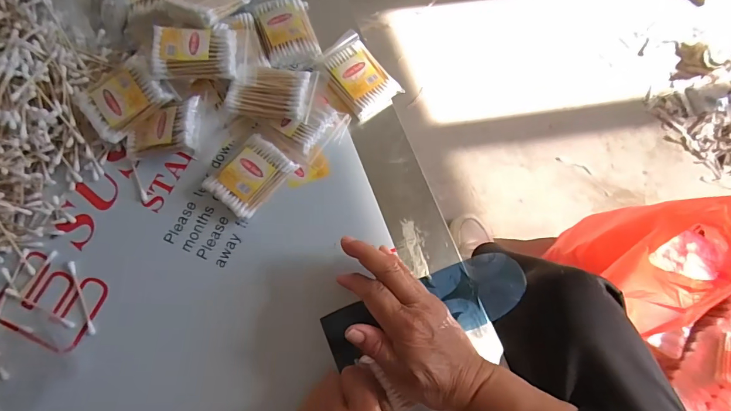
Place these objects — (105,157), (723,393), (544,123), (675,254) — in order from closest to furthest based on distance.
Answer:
(105,157) → (723,393) → (675,254) → (544,123)

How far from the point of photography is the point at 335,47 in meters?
0.423

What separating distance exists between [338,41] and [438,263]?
0.866 ft

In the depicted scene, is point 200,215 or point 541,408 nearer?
point 541,408

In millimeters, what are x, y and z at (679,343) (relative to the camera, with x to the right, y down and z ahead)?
(459, 202, 565)

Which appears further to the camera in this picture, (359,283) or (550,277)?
(550,277)

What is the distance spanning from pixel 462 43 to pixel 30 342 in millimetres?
1002

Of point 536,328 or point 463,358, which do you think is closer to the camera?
point 463,358

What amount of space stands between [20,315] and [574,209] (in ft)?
3.063

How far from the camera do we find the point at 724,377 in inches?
21.33

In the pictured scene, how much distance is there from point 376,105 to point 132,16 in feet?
0.881

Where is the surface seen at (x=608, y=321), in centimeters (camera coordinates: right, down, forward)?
(20.7, 9.9, 32.9)

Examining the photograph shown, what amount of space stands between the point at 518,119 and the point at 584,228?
1.044ft

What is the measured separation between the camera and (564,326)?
33.7cm

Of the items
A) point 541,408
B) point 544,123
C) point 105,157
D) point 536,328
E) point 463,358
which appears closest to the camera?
point 541,408

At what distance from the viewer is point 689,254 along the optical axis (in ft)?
1.992

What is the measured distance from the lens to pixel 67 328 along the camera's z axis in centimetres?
34.9

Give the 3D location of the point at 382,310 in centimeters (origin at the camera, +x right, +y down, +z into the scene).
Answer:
(1.3, 8.1, 29.7)

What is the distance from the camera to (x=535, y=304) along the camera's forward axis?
1.172ft

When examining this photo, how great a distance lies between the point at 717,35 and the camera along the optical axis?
956 mm

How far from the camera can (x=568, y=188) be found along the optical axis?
0.873 metres

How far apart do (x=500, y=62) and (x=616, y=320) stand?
81.1 centimetres

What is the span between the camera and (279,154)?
38.2 centimetres
